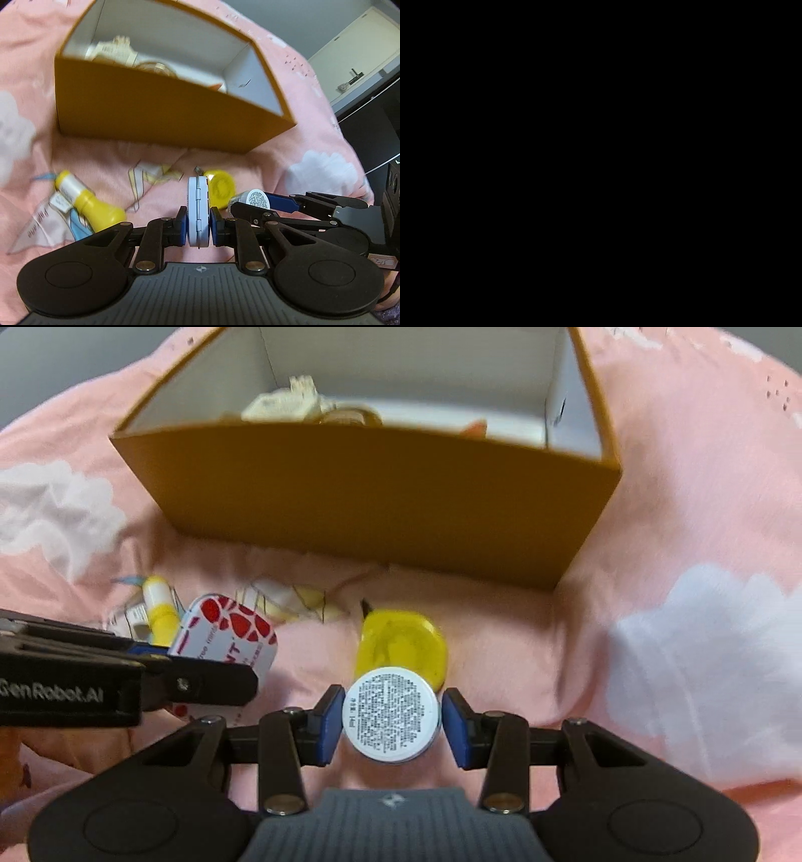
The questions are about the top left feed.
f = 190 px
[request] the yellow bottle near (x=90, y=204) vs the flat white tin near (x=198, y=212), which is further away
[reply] yellow bottle
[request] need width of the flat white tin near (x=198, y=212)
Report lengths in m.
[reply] 0.016
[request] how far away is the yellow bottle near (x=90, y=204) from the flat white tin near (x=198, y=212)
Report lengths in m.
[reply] 0.104
